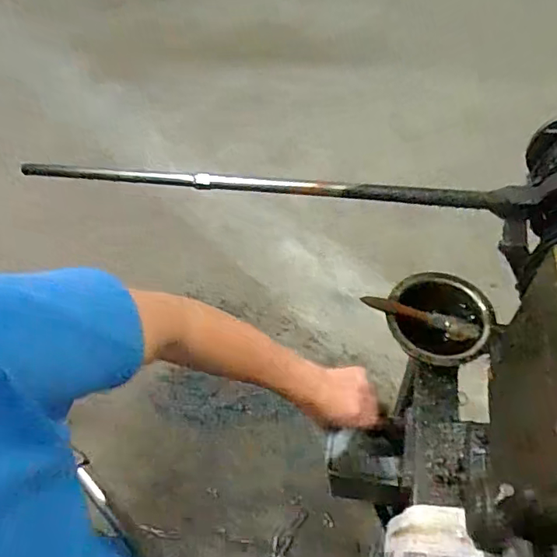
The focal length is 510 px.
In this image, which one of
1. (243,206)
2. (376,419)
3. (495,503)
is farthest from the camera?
(243,206)

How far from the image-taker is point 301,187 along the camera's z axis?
59.8 centimetres

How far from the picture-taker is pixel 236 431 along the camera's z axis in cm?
136.8

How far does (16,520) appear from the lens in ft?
0.82

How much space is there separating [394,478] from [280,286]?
97.5 centimetres

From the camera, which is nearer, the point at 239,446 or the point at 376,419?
the point at 376,419

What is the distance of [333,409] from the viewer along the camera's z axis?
1.905 feet

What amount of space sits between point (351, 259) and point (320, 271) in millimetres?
118

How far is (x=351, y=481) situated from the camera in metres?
0.75

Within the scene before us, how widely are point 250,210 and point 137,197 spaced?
0.39 meters

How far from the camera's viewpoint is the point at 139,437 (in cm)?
136.6

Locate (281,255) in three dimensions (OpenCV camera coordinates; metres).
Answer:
(0.010, -0.081, 1.816)

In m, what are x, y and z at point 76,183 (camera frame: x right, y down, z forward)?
(-0.674, -0.315, 1.708)

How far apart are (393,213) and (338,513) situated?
899mm

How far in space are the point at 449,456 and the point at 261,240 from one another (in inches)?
50.12

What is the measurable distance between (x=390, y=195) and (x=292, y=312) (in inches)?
40.79

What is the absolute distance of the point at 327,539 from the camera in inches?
47.33

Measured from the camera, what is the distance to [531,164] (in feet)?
1.99

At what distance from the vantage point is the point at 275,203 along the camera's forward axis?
170.5 centimetres

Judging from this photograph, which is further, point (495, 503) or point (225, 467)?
point (225, 467)

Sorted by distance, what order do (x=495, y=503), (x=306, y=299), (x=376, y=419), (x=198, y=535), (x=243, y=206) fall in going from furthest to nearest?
(x=243, y=206)
(x=306, y=299)
(x=198, y=535)
(x=376, y=419)
(x=495, y=503)

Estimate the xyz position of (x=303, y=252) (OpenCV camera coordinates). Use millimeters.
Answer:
(86, -91, 1795)
